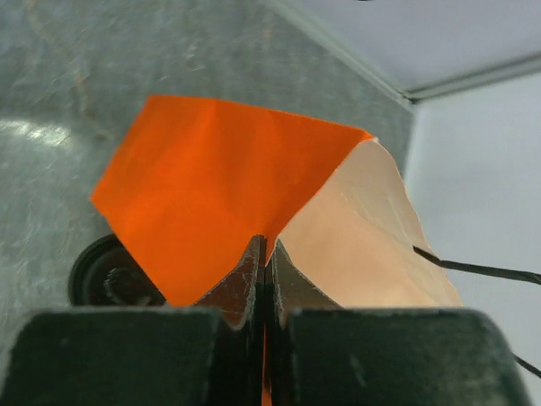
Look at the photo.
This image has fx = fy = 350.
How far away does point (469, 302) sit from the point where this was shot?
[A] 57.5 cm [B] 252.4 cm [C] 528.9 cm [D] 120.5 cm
A
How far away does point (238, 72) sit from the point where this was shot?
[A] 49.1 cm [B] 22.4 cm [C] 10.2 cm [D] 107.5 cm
A
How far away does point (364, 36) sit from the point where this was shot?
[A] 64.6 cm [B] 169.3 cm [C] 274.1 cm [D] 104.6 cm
A
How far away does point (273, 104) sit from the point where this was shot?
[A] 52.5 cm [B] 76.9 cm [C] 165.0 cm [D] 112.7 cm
A
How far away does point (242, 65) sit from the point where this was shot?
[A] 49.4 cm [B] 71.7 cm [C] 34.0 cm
A
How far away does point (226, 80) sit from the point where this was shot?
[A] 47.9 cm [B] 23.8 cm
A
